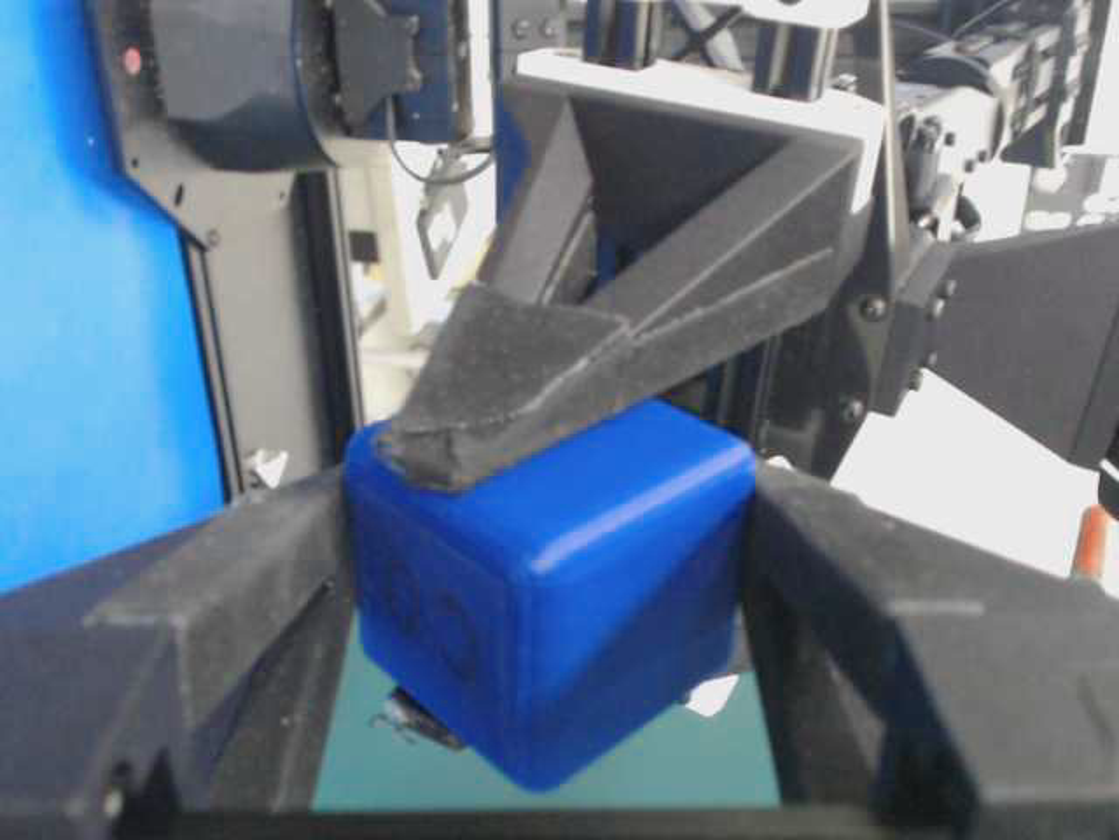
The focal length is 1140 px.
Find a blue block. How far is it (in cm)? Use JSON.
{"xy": [546, 604], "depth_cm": 12.0}
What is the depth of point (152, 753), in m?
0.09
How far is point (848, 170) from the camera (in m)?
0.18
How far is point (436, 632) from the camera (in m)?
0.14
